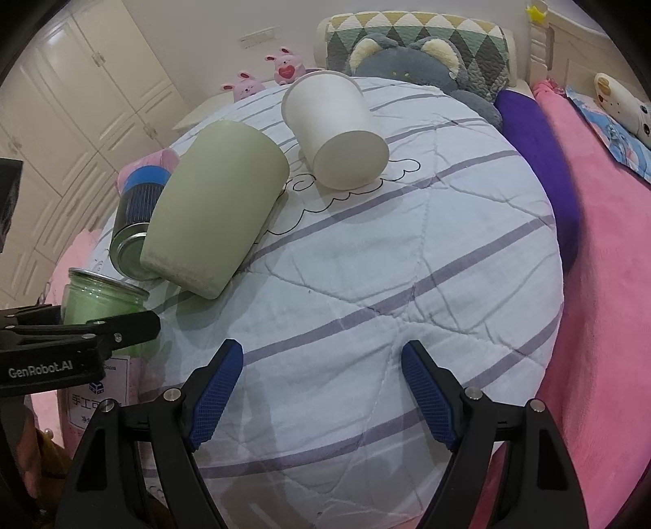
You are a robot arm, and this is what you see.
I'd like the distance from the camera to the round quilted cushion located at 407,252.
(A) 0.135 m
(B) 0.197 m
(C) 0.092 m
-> A
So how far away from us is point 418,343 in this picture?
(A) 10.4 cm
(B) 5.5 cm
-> A
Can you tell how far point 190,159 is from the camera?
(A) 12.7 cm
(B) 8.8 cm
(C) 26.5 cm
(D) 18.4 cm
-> A
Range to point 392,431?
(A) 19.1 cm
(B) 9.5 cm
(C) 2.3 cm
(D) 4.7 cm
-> B
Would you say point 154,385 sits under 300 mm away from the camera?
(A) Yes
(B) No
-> A
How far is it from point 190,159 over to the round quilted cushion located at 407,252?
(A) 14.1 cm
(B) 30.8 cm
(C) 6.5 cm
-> A
